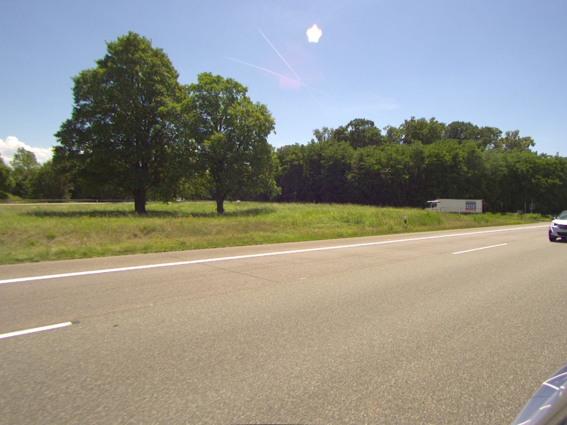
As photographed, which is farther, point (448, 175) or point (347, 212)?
point (448, 175)

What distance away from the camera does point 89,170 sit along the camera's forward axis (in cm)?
3683

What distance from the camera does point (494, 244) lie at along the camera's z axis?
49.4 feet

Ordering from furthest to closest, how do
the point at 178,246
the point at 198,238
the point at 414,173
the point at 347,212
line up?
the point at 414,173, the point at 347,212, the point at 198,238, the point at 178,246

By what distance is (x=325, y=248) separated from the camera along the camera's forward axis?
13.1 meters

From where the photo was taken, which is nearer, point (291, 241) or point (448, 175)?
point (291, 241)

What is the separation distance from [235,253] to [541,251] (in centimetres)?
1077

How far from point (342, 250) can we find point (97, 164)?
32.6 metres

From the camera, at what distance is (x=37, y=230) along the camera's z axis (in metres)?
13.7

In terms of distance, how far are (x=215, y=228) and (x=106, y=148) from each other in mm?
17344

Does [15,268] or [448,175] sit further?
[448,175]

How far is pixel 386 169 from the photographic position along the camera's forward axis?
77.5m

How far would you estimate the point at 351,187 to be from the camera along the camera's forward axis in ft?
262

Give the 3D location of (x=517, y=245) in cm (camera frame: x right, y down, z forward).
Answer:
(952, 129, 1467)

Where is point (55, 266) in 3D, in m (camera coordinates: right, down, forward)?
(-5.82, 1.33, 8.83)

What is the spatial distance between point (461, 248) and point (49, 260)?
14.0 meters

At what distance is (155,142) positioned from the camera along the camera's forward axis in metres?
36.9

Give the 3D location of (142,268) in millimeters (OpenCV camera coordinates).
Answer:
(-3498, 1336, 8602)

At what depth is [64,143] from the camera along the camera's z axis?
34363mm

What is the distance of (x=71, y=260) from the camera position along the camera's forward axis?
9.83 metres

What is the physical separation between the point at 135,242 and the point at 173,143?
75.6 ft

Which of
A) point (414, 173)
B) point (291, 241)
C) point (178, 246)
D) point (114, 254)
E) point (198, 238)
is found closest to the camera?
point (114, 254)

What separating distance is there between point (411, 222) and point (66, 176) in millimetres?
30154
